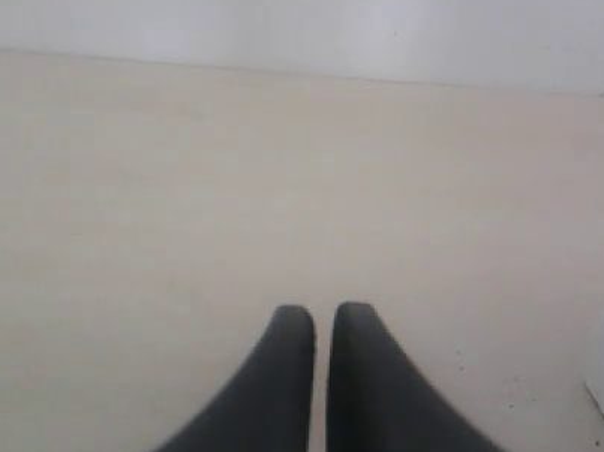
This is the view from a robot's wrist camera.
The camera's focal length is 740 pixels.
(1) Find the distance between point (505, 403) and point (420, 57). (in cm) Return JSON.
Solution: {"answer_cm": 36.7}
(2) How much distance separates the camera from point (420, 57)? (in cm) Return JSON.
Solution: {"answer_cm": 62.9}
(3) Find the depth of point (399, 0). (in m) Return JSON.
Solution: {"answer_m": 0.600}
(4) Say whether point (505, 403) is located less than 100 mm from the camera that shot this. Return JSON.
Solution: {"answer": false}
